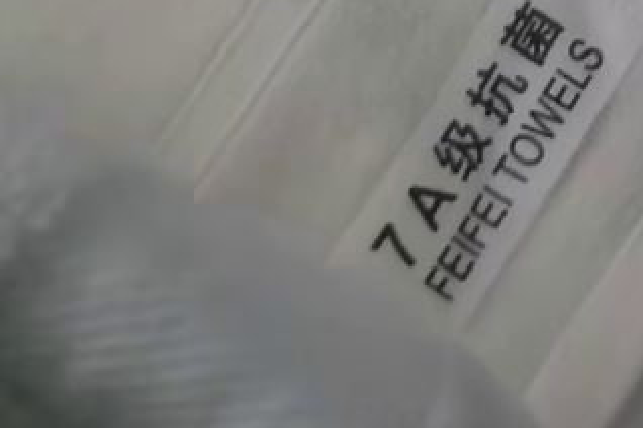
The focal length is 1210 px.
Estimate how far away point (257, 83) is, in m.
0.237
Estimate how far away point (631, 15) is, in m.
0.244
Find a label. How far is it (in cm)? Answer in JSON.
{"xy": [466, 186], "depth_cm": 23.9}
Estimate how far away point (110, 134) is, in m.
0.235
